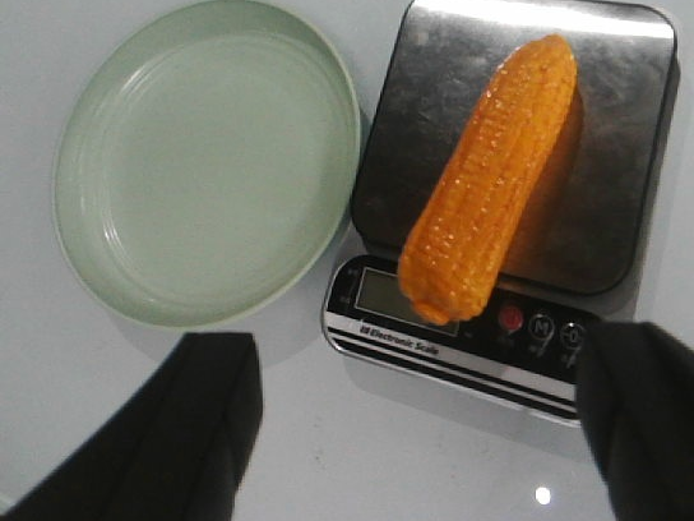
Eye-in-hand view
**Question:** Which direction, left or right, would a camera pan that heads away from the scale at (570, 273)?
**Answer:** left

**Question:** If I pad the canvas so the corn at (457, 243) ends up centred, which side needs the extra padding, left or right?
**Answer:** right

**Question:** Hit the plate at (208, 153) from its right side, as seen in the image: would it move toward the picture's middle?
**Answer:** no

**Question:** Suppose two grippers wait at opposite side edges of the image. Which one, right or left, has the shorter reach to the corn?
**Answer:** right

